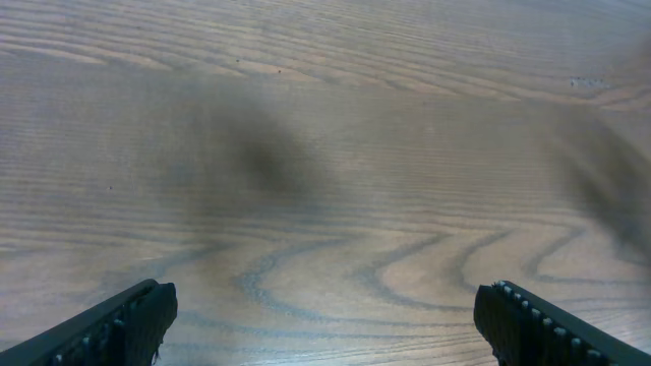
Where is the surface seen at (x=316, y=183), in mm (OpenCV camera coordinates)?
(-11, 0, 336)

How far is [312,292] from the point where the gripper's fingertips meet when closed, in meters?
0.213

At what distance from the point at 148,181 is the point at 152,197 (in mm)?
16

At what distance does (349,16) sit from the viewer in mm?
429

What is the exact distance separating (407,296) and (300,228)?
0.122m

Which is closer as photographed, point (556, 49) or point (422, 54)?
point (422, 54)

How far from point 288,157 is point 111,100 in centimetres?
17.7

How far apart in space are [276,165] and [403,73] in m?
0.208

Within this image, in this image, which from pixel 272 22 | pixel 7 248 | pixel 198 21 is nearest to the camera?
pixel 7 248

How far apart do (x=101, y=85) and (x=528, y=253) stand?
18.92 inches

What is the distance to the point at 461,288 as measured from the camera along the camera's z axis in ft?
1.098

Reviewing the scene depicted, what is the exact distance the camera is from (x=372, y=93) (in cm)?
39.4

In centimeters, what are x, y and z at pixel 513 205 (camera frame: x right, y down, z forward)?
(21.8, 2.6, 38.8)

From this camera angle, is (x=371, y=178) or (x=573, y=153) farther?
(x=573, y=153)

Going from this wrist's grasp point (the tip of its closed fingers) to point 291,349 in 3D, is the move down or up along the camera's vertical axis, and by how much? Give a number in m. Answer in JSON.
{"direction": "down", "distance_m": 0.106}

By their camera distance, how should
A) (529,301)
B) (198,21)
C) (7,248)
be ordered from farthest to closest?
(198,21)
(7,248)
(529,301)

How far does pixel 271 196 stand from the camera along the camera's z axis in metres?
0.319

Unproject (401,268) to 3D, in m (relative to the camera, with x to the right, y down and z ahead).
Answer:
(0.072, 0.084, 0.326)

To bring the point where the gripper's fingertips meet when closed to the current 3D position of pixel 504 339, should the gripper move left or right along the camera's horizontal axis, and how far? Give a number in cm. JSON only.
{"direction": "right", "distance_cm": 4.6}

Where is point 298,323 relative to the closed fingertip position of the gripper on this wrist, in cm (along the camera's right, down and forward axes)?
(-2.5, 8.8, 19.1)

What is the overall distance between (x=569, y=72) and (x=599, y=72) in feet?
0.217

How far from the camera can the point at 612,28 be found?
57.5 cm

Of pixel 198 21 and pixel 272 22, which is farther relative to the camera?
pixel 272 22

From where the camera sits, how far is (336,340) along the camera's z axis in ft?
0.947

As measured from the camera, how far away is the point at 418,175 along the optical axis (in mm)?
370

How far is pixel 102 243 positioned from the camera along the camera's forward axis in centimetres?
27.0

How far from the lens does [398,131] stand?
0.384 metres
